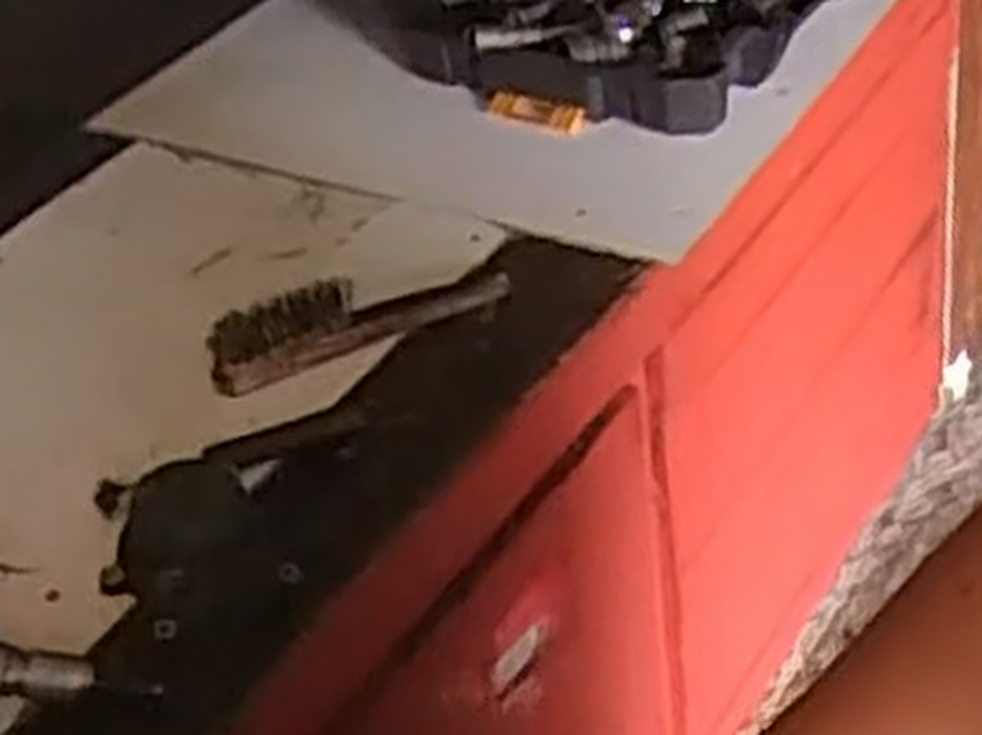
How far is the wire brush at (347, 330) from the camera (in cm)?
109.6
